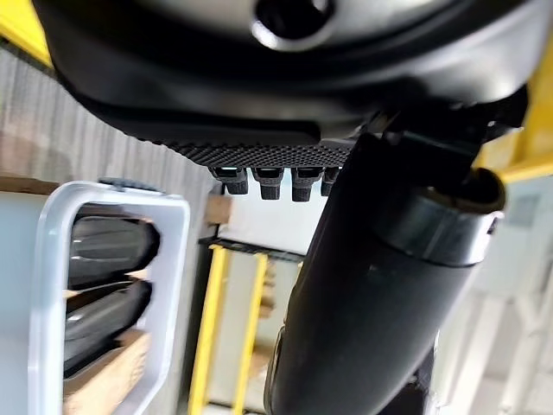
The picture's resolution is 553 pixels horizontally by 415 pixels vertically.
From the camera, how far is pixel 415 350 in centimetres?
6.0

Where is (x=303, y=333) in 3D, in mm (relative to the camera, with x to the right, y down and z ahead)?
(4, 29, 66)

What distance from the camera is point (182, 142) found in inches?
2.64

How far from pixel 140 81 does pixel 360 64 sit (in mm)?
37

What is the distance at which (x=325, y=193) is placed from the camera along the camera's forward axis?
0.615ft

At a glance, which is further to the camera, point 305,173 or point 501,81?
point 305,173

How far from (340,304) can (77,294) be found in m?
0.60

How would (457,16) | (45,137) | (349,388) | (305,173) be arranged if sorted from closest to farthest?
(457,16) < (349,388) < (305,173) < (45,137)

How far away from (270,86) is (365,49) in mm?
16

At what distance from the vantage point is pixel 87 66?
1.74 inches

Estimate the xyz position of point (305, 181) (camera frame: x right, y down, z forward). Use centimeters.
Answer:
(0.9, -2.1, 14.7)

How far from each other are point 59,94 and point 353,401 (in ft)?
3.48

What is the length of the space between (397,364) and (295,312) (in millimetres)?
27

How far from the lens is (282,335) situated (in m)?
0.08

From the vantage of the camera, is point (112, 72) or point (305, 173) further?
point (305, 173)

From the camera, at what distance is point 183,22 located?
39 mm

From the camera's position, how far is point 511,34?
3.6cm

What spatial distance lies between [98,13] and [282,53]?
0.03m

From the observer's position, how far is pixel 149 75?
0.04 metres

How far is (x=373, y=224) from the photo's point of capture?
0.05m

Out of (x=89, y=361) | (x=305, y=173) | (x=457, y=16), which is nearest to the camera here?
(x=457, y=16)

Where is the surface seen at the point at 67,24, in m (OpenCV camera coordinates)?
(-0.034, -0.030, 0.040)

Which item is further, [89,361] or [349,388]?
[89,361]
